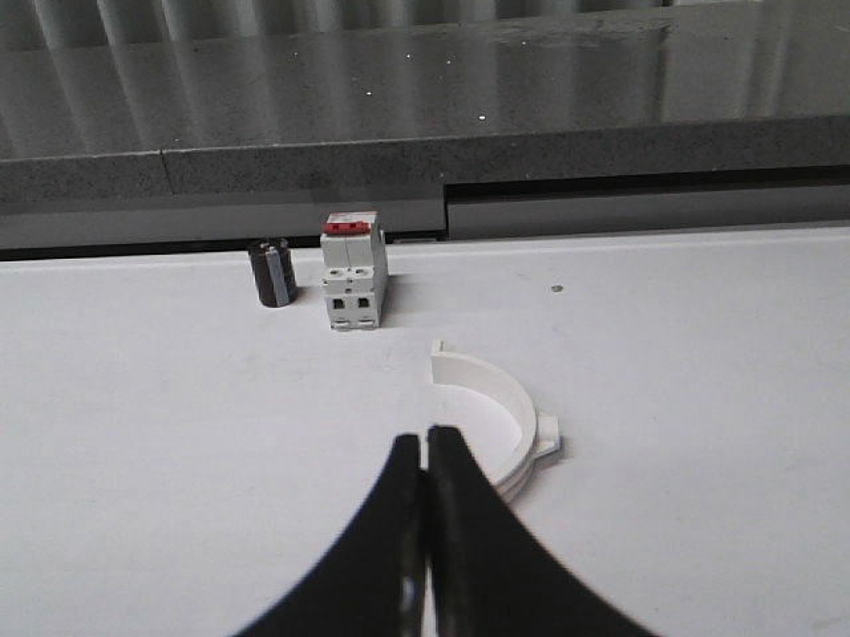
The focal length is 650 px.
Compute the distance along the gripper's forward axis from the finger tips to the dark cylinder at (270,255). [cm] The dark cylinder at (270,255): 36.6 cm.
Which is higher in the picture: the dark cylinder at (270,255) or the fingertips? In the picture, the dark cylinder at (270,255) appears higher than the fingertips.
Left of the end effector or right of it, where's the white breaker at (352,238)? Left, that's it.
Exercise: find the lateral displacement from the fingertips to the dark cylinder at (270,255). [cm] 11.7 cm left, approximately.
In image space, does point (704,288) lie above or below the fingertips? Point (704,288) appears above the fingertips in the photo.
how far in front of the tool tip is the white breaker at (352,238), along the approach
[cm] 33.6 cm forward.
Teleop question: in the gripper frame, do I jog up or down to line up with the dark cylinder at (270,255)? In the gripper frame, pointing straight at the dark cylinder at (270,255) requires the gripper to move down.
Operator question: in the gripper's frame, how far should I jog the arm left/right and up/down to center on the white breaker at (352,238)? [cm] Move the gripper 5.2 cm left and 4.4 cm down.
